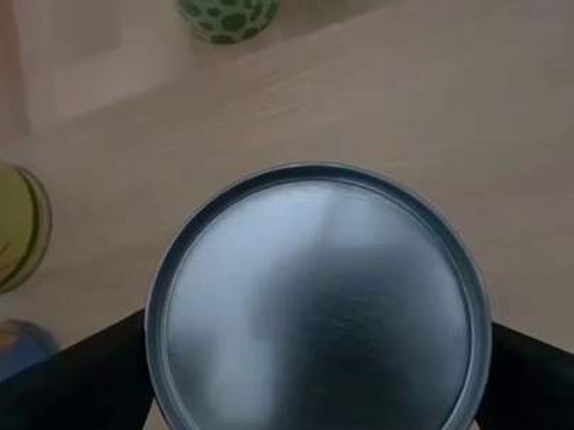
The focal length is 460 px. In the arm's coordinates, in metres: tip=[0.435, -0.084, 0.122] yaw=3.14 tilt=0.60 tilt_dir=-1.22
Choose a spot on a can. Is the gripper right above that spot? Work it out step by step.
Can: pixel (318, 332)
Spot straight below the gripper: (317, 337)
Gap right in the image ≈ 0.003 m
Gap up in the image ≈ 0.000 m
Image right, in the arm's axes = (cos(yaw), sin(yaw)) = (cos(3.14), sin(3.14)) = (-1.000, 0.002)
Image up, in the arm's axes = (-sin(yaw), cos(yaw)) = (-0.002, -1.000)
Move = gap right · image right + gap up · image up = 0.003 · (-1.000, 0.002) + 0.000 · (-0.002, -1.000) = (-0.003, 0.000) m
New position = tip + move = (0.435, -0.084) + (-0.003, 0.000) = (0.432, -0.084) m
Distance to move = √((-0.003)² + 0.000²) = 0.003 m
Lined up (within 0.02 m)? 0.003 < 0.02, so yes
